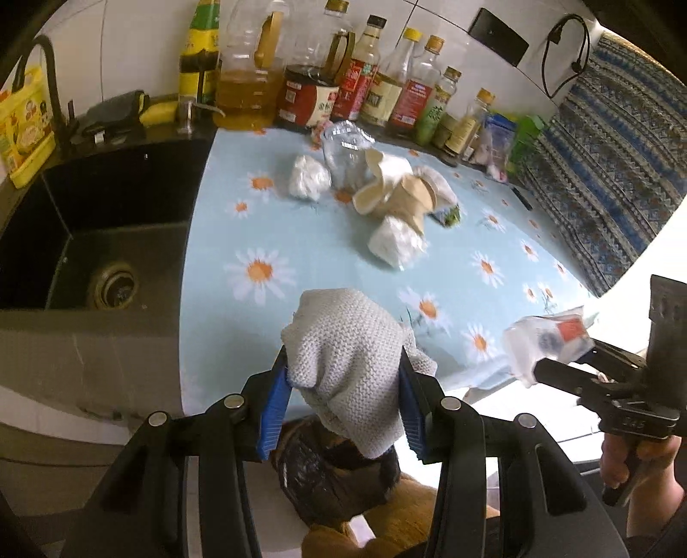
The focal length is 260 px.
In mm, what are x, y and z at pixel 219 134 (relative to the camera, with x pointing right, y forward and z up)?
(-203, 343, 246)

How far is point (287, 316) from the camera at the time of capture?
0.732 feet

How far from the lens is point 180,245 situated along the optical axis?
17.15 inches

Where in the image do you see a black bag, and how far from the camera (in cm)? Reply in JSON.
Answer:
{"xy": [326, 477], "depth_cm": 52.3}

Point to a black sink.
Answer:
(86, 241)

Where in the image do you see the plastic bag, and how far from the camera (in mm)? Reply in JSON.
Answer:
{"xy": [545, 339], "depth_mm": 151}

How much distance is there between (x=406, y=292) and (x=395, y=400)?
187 millimetres

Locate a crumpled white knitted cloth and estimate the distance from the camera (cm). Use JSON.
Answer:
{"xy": [348, 356], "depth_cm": 9.7}

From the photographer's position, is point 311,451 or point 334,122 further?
point 311,451

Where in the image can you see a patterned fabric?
(610, 172)

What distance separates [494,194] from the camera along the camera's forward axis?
1.708ft

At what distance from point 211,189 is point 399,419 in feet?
1.00

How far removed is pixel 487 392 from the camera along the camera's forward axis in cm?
81.5

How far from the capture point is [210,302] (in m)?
0.21

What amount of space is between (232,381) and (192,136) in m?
0.39

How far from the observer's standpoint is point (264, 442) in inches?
2.55

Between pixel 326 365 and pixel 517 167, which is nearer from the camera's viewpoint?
pixel 326 365

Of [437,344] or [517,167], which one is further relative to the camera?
[517,167]

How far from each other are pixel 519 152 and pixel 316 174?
2.236ft

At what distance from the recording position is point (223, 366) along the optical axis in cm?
18.4

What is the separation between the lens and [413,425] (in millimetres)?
77

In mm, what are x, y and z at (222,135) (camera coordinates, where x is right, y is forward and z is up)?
(-197, 344, 244)
